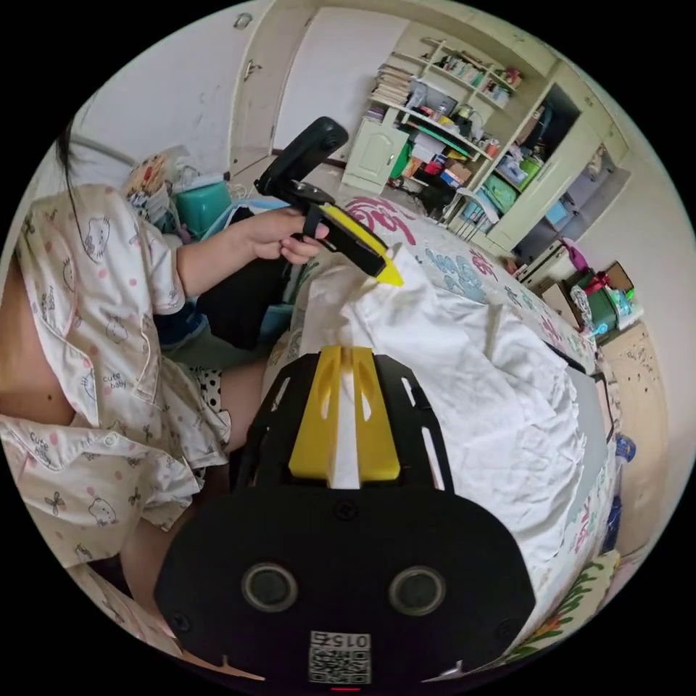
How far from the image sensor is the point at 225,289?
0.563 m

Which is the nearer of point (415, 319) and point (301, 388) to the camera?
point (301, 388)

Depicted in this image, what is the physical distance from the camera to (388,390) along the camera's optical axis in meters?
0.090

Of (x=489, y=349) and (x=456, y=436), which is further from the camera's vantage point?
(x=489, y=349)

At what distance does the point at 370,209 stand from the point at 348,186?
2308 millimetres

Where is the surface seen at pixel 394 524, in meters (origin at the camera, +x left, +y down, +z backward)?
(-0.012, 0.044, -0.041)

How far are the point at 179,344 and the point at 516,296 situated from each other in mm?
1506

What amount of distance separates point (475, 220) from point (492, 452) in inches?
131.62

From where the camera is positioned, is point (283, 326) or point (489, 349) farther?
point (283, 326)

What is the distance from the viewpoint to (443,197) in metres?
2.119

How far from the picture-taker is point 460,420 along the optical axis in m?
0.296

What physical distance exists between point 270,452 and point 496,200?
3.528 metres

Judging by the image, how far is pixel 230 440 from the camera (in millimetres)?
605

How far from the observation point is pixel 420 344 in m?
0.336

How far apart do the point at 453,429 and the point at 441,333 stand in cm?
17.5

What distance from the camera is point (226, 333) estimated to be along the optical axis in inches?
24.92

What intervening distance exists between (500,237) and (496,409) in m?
3.477

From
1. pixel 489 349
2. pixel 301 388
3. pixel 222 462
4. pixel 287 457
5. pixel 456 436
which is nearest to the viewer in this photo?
pixel 287 457

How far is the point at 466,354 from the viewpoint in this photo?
363 millimetres

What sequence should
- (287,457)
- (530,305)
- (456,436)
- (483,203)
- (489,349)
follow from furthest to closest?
(483,203), (530,305), (489,349), (456,436), (287,457)

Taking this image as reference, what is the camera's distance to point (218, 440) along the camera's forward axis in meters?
0.562

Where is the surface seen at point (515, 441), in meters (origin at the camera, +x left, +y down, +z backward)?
(-0.305, 0.161, -0.285)

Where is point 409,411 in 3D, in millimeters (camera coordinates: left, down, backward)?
(-24, 23, -79)
